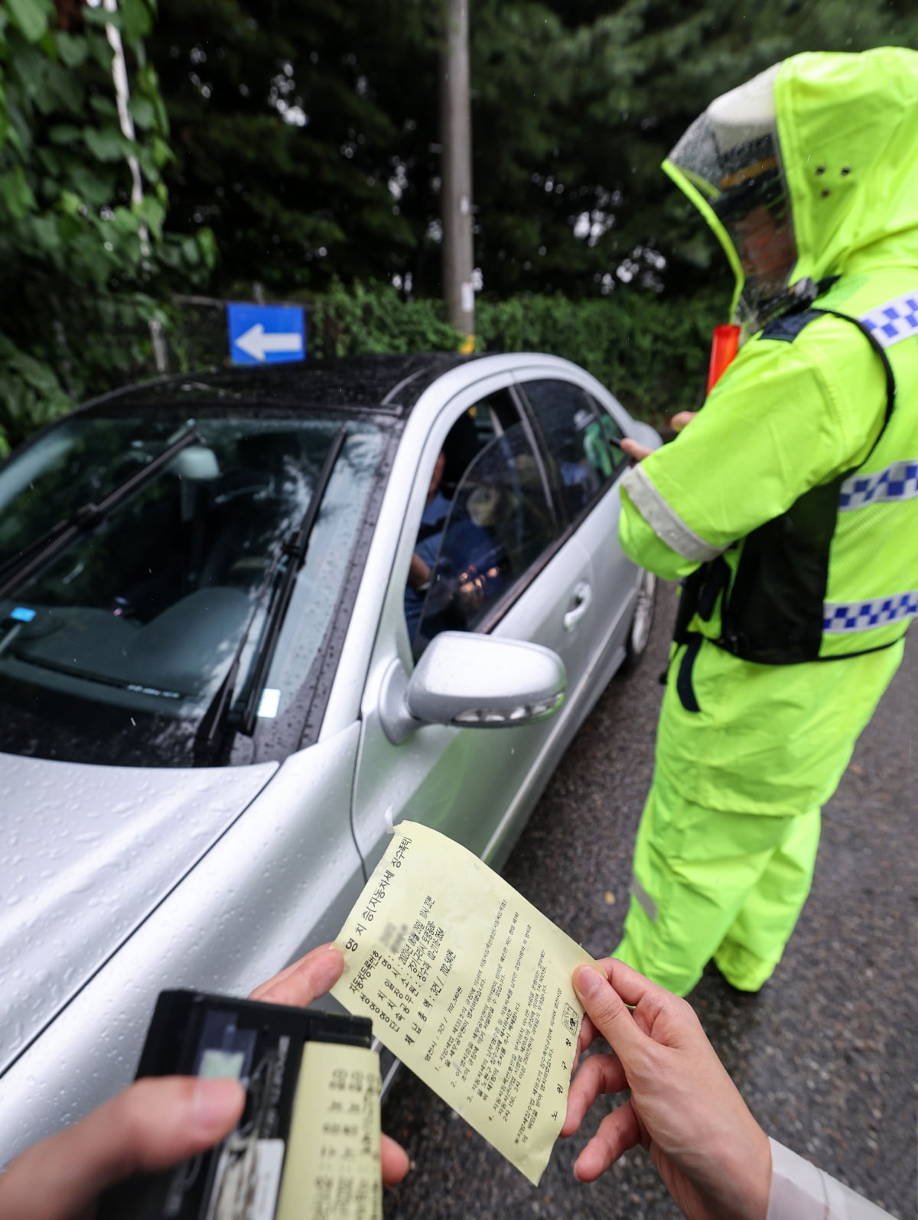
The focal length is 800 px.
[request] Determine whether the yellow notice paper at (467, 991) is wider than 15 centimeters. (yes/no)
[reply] No
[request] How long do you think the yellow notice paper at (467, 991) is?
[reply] 17.6 centimeters
